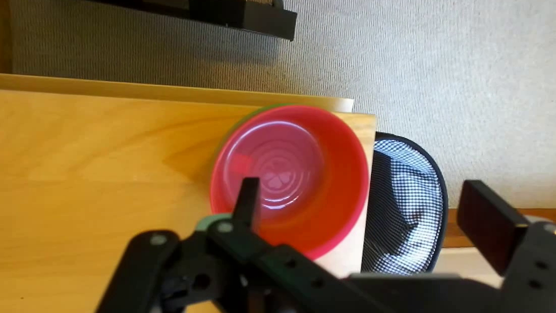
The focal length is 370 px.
(1) How far away does the pink bowl seen at (x=287, y=167) sit from the point where this was shot?
Solution: 30.6 centimetres.
(2) Are the camera and the point at (x=104, y=187) separated by more than 20 centimetres?
Solution: Yes.
(3) Depth of the point at (x=23, y=107) from the viewer?
Solution: 27.1 centimetres.
